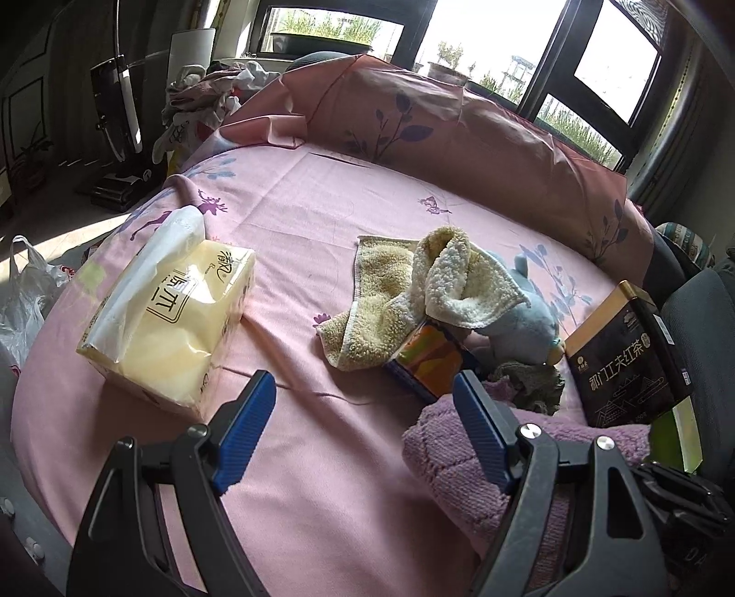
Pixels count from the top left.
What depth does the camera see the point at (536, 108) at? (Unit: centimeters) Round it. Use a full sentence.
The point at (536, 108) is at a depth of 86 cm.
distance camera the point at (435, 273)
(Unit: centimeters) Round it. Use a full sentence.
The point at (435, 273) lies at roughly 20 cm from the camera.
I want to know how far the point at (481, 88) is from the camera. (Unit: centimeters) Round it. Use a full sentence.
Looking through the camera, the point at (481, 88) is about 93 cm away.
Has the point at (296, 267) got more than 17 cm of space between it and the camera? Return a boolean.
true
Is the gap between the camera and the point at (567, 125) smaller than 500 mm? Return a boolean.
false
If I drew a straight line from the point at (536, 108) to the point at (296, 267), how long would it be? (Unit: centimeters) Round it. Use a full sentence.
The actual distance between the point at (536, 108) and the point at (296, 267) is close to 129 cm.
